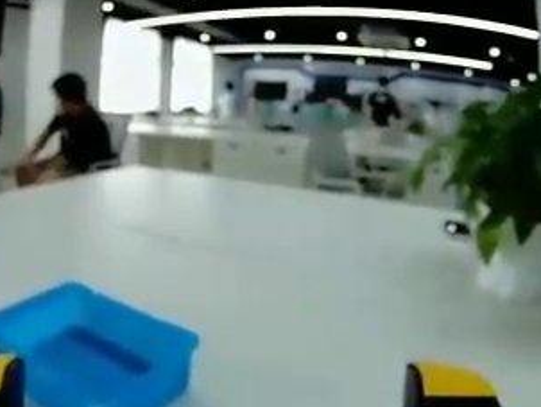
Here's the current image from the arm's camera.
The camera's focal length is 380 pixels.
For this image, determine the depth of the spot at pixel 330,228.
[A] 57.1in [B] 31.7in [C] 102.8in
Answer: B
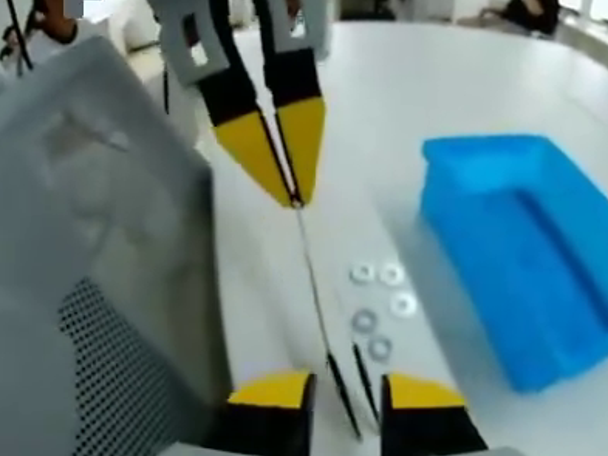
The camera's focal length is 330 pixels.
For this image, determine the depth of the spot at pixel 92,65.
[A] 7.0in [B] 1.6in [C] 3.4in [D] 14.6in
Answer: A
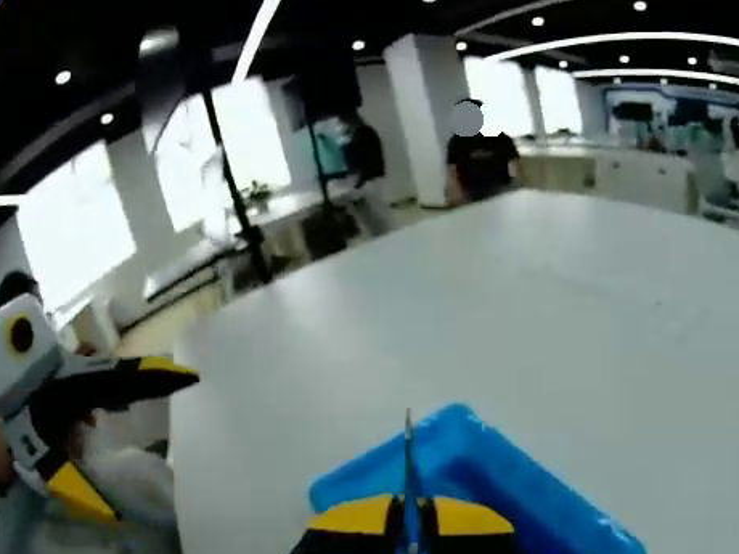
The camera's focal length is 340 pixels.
For this image, determine the depth of the spot at pixel 582,177.
[A] 102.2in [B] 218.5in
Answer: A
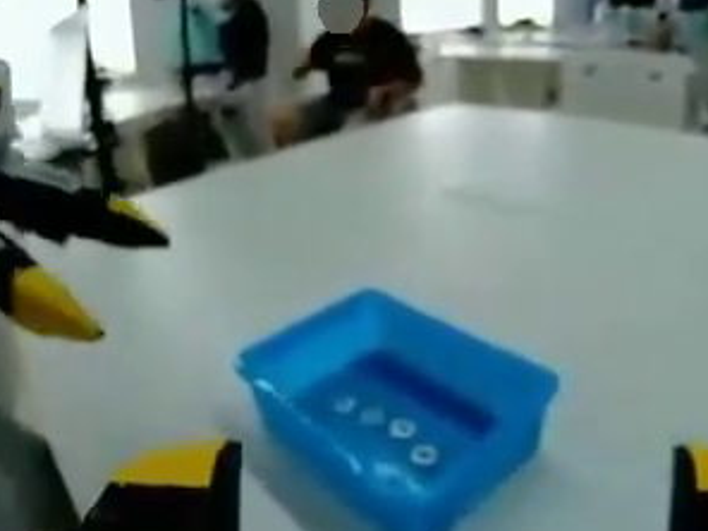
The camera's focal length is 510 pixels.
For this image, determine the depth of the spot at pixel 216,199.
[A] 55.3in [B] 30.7in [C] 17.0in
Answer: B
